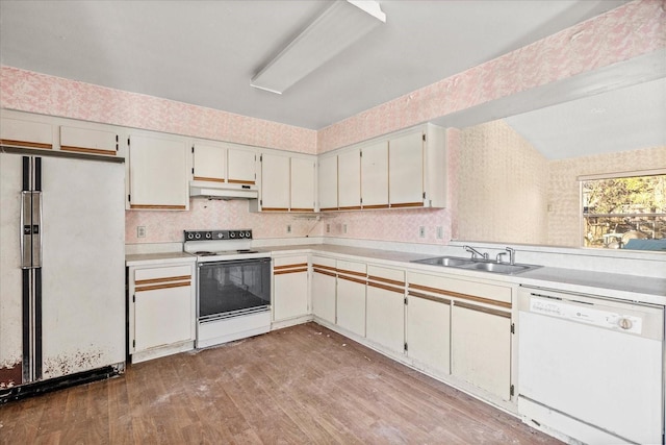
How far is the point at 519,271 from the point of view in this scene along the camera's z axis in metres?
2.33

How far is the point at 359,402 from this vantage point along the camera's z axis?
2271 millimetres

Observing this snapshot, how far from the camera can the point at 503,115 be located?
9.12 feet

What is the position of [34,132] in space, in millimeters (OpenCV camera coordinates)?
(-2657, -798, 2750)

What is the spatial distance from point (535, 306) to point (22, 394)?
3.69 metres

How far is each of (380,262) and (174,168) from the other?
8.01 feet

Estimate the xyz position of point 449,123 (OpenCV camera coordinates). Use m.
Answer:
(1.14, -0.97, 3.03)

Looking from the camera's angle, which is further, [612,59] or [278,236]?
[278,236]

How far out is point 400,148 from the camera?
129 inches

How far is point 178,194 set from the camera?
3.40 metres

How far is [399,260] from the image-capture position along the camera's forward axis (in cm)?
294

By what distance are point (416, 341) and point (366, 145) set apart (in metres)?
2.23

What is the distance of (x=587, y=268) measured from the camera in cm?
222

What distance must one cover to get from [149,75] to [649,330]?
13.0 feet

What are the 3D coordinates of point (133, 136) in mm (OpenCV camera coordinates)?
(-2050, -888, 3174)

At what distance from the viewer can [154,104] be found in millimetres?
3312

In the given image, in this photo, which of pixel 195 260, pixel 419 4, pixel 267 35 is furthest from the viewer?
pixel 195 260

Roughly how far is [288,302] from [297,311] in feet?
0.55

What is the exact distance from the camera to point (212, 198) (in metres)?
3.79

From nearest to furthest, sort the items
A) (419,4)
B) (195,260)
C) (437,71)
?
1. (419,4)
2. (437,71)
3. (195,260)

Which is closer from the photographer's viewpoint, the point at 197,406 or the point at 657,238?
the point at 197,406

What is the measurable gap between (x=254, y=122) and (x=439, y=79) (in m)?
2.33

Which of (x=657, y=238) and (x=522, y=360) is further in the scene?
(x=657, y=238)
